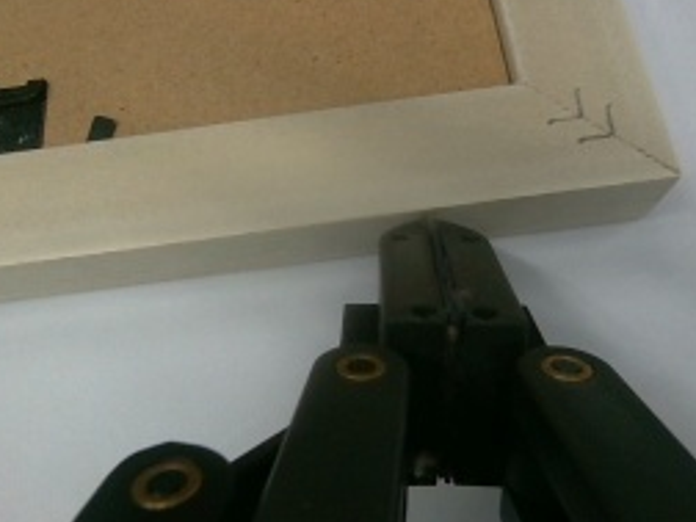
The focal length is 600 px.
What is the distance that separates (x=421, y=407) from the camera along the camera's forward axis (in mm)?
80

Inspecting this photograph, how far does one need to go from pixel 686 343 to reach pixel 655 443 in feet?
0.21

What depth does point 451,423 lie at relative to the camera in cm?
8.0

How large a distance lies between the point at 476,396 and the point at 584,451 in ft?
0.07

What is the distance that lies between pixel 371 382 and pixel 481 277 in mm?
27

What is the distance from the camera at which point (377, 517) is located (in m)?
0.05

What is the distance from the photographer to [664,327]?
0.12 meters

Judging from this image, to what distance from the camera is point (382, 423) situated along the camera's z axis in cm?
6.3

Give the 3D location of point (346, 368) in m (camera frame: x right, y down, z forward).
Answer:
(0.000, 0.013, 0.074)

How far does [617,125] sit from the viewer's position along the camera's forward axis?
0.373ft

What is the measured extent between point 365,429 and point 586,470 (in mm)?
22

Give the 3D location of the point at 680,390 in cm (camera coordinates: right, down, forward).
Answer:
(6.3, 2.4, 11.1)

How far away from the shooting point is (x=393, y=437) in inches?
2.40

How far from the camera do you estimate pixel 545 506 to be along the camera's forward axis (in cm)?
7.0
